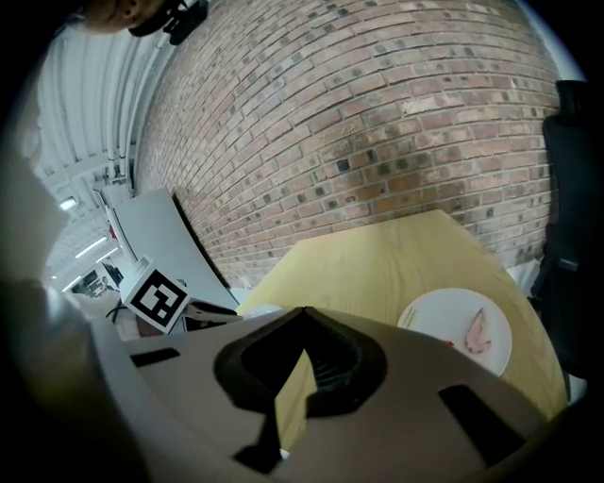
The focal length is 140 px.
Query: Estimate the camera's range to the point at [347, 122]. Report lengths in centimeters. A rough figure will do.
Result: 39 cm
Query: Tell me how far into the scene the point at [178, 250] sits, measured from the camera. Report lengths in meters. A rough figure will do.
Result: 0.99 m
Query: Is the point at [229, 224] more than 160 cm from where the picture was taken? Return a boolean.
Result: false
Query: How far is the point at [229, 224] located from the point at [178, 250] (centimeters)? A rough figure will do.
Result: 64 cm
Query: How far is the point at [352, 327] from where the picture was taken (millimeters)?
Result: 71 mm
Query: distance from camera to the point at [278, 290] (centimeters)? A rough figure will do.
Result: 38 cm
